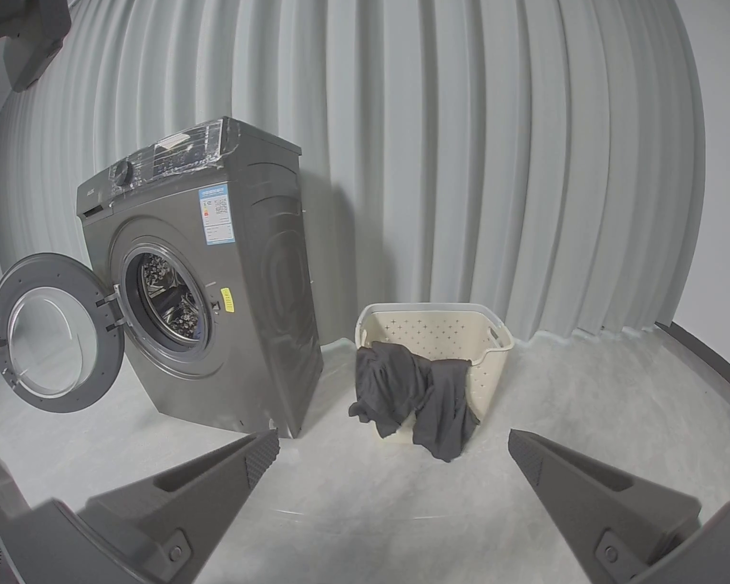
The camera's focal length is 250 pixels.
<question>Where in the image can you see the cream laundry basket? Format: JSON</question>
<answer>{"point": [449, 334]}</answer>
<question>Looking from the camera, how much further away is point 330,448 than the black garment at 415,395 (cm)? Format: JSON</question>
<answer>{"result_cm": 15.5}</answer>
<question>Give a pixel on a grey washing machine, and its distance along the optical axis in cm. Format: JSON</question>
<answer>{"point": [205, 276], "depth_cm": 49.2}</answer>
